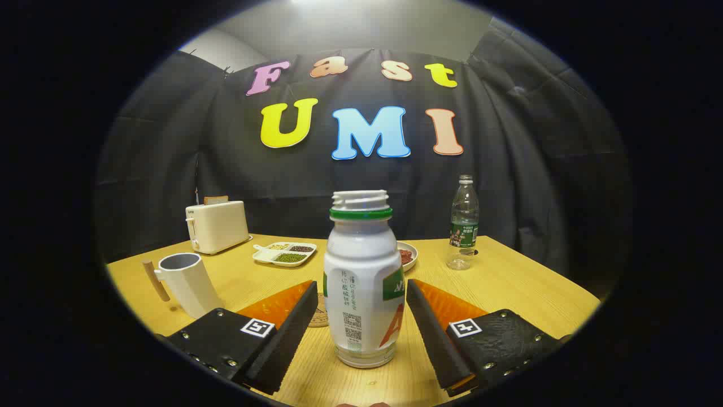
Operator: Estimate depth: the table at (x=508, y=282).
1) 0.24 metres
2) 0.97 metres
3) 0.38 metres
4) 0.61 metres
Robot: 1
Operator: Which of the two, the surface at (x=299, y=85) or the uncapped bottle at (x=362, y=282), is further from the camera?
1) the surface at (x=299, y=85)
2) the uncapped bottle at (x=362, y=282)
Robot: 1
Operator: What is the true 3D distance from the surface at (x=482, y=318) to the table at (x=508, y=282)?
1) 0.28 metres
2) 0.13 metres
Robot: 1
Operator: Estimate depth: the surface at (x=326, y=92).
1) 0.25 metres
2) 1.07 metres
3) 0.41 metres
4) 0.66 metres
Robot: 4
